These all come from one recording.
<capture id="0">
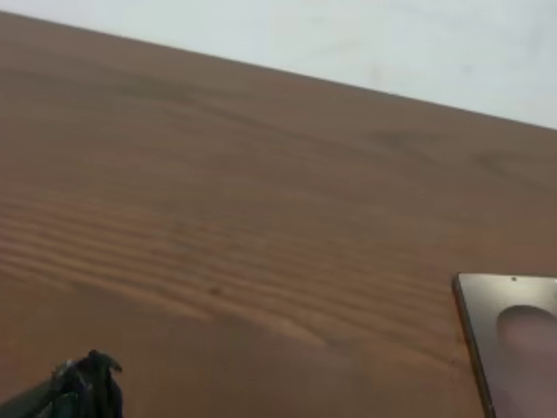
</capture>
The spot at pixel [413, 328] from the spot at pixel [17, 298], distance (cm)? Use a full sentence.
As the crow flies, the spot at pixel [413, 328] to the spot at pixel [17, 298] is 20.9 centimetres.
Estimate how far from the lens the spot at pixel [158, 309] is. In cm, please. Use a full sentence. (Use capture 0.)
Looking through the camera, the spot at pixel [158, 309] is about 33.8 centimetres away.
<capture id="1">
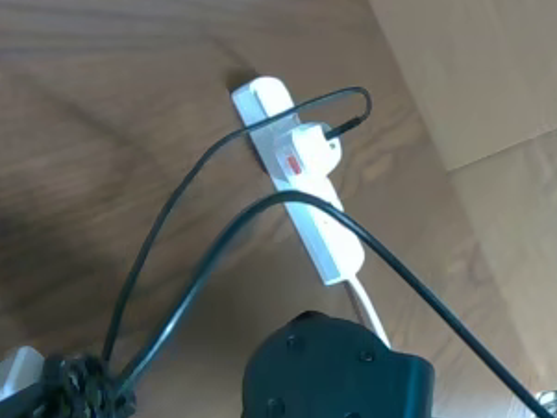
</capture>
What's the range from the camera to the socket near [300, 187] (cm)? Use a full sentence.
The distance between the lens and the socket near [300, 187] is 56.7 centimetres.
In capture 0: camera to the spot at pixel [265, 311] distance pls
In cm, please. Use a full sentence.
Along the camera's viewing axis, the spot at pixel [265, 311] is 34.1 centimetres out.
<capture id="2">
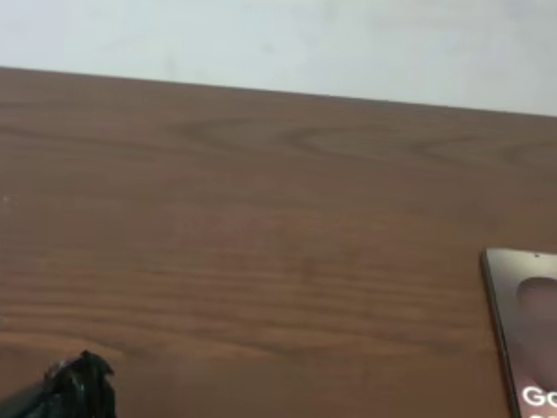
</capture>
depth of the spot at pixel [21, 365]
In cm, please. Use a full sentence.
The spot at pixel [21, 365] is at a depth of 31.4 centimetres.
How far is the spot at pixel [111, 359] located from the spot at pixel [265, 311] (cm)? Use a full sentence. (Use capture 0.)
A string stretched from the spot at pixel [111, 359] to the spot at pixel [265, 311] would measure 8.0 centimetres.
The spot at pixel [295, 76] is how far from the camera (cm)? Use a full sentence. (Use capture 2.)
Measured from the camera, the spot at pixel [295, 76] is 60.0 centimetres away.
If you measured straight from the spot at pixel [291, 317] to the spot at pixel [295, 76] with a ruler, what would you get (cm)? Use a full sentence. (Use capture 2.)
A string stretched from the spot at pixel [291, 317] to the spot at pixel [295, 76] would measure 31.8 centimetres.
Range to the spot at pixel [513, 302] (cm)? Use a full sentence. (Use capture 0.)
The camera is separated from the spot at pixel [513, 302] by 33.8 centimetres.
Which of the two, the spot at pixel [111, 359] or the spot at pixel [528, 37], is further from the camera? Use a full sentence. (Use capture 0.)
Between the spot at pixel [111, 359] and the spot at pixel [528, 37], the more distant from the lens is the spot at pixel [528, 37].
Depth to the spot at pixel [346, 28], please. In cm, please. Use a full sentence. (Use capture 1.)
The distance between the lens and the spot at pixel [346, 28] is 81.9 centimetres.
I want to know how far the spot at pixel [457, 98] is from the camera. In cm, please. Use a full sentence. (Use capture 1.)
The distance between the lens and the spot at pixel [457, 98] is 88.9 centimetres.
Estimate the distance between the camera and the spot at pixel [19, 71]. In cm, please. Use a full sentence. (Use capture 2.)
The depth of the spot at pixel [19, 71] is 59.4 centimetres.
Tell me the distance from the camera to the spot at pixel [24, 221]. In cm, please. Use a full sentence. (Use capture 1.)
The spot at pixel [24, 221] lies at roughly 38.3 centimetres from the camera.
